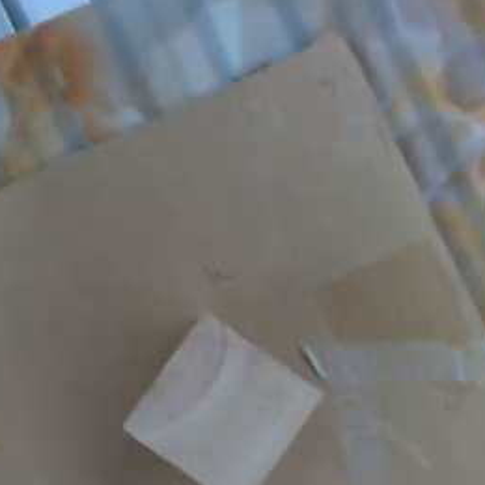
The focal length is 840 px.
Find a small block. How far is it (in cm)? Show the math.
Location: (226, 405)
Endpoints: (164, 369), (282, 452)
Size in the image = sqrt((282 - 164)**2 + (452 - 369)**2) = 144 px
True size ~ 5.8 cm
Distance = focal length * true size / size in the image = 840 * 5.8 / 144 = 33.8 cm
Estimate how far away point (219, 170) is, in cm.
40.4
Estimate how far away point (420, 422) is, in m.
0.398
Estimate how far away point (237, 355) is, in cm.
33.9
